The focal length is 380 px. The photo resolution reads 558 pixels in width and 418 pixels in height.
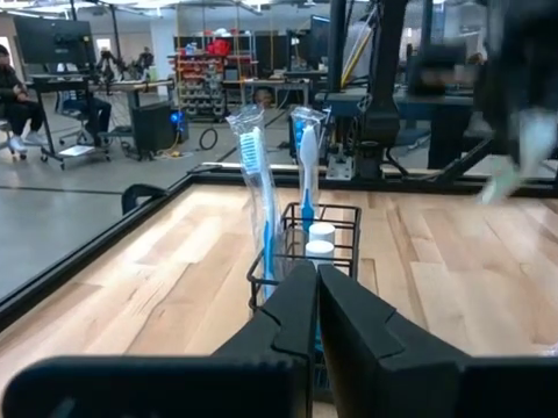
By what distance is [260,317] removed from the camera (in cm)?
7.2

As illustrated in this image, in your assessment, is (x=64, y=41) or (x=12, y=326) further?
(x=64, y=41)

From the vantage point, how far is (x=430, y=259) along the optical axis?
50.7 cm

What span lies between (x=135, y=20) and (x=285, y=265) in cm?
452.6

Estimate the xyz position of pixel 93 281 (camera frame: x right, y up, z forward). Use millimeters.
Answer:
(-228, -90, 461)

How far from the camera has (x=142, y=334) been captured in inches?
14.56

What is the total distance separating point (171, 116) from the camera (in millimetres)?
3968

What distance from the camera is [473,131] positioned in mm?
1015

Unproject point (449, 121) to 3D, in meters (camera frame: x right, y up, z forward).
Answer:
(0.469, 0.241, 1.030)

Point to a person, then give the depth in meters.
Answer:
(1, 80), 3.404 meters

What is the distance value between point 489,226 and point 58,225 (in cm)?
275.6

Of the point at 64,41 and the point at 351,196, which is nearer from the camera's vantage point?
the point at 351,196

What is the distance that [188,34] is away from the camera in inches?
163.56

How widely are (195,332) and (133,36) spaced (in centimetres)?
445.5

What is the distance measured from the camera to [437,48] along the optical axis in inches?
13.45

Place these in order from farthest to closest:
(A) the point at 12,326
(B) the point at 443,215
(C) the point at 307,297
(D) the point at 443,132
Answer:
(D) the point at 443,132, (B) the point at 443,215, (A) the point at 12,326, (C) the point at 307,297

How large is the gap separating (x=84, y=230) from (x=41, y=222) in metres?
0.394

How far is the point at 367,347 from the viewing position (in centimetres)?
6.3
